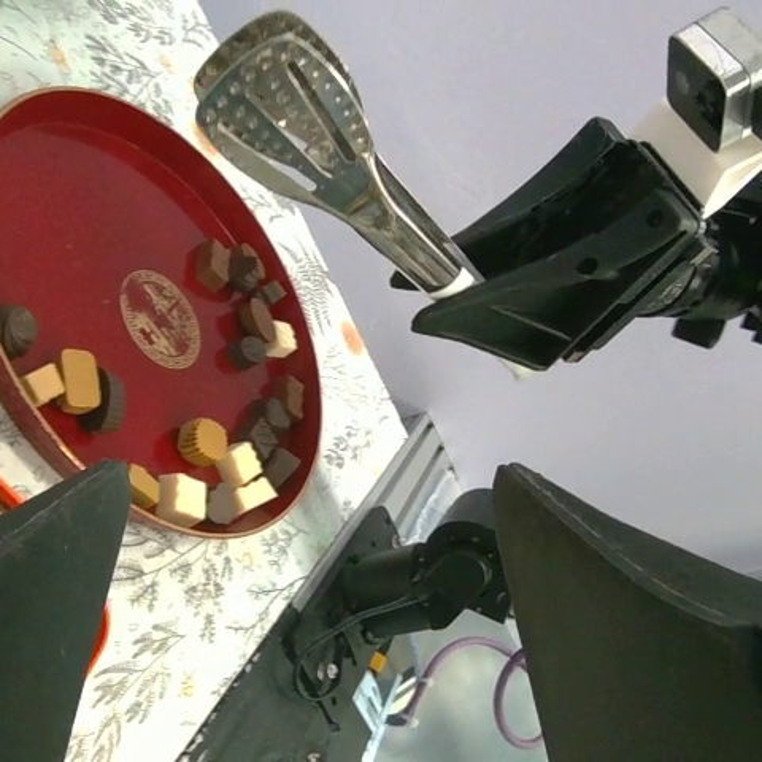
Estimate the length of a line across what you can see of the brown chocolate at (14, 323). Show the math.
True size ≈ 2.4 cm
Edges: (7, 305), (26, 353)
Apparent size = √((26 − 7)² + (353 − 305)²) = 52 px
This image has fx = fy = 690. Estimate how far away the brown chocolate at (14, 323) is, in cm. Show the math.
Depth = focal length × true size / apparent size = 690 × 2.4 / 52 = 31.8 cm
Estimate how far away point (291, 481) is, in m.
0.481
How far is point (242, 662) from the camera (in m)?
0.411
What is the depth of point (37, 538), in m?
0.101
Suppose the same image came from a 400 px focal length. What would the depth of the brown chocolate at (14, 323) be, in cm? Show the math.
Depth = focal length × true size / apparent size = 400 × 2.4 / 52 = 18.5 cm
